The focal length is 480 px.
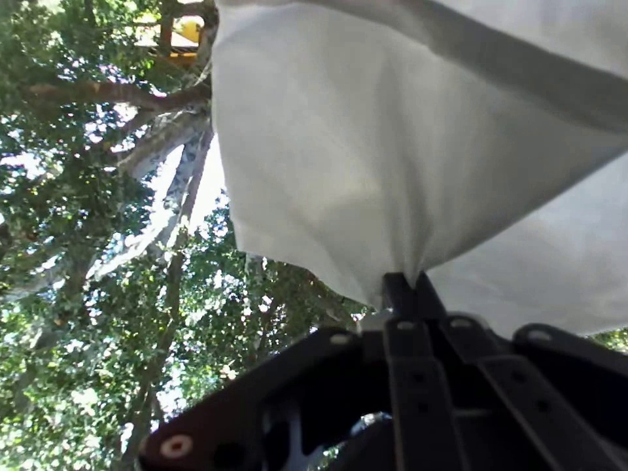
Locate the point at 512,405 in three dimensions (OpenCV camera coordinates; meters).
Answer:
(0.037, 0.032, 0.088)

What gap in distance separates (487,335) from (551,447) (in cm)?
4.7

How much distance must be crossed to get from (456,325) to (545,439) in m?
0.049

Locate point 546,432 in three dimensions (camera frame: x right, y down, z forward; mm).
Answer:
(39, 33, 80)

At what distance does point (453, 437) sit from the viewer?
0.256 feet

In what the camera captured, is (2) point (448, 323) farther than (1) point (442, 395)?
Yes

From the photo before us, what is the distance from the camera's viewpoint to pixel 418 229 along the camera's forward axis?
0.163 meters

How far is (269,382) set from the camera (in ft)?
0.336

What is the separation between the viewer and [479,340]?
0.119m

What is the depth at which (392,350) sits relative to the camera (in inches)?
4.47

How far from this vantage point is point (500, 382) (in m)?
0.095

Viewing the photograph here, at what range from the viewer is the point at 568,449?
0.075 metres

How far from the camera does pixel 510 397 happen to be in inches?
3.55

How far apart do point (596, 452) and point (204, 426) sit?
0.218 ft

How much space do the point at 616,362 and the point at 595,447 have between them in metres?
0.041

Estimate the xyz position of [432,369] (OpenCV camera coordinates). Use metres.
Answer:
(0.025, 0.028, 0.099)

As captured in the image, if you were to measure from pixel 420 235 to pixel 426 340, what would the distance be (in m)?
0.052

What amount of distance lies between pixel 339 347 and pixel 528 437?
4.7 centimetres

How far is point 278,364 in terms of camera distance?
10.9 centimetres
